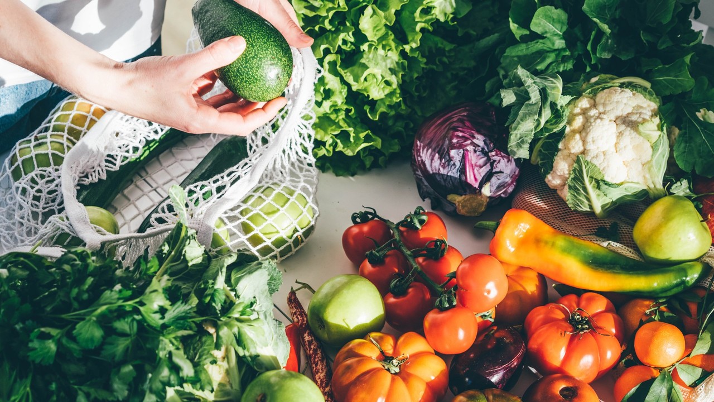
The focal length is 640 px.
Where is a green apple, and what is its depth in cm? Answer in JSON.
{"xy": [346, 310], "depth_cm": 58.9}
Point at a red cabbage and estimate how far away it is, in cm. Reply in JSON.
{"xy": [463, 160], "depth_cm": 69.0}
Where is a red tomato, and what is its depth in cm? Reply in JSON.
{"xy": [575, 336], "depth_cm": 56.9}
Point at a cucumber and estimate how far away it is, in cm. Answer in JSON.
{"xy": [125, 172], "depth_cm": 71.8}
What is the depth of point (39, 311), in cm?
45.9
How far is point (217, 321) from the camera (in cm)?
48.4
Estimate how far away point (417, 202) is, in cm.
76.1
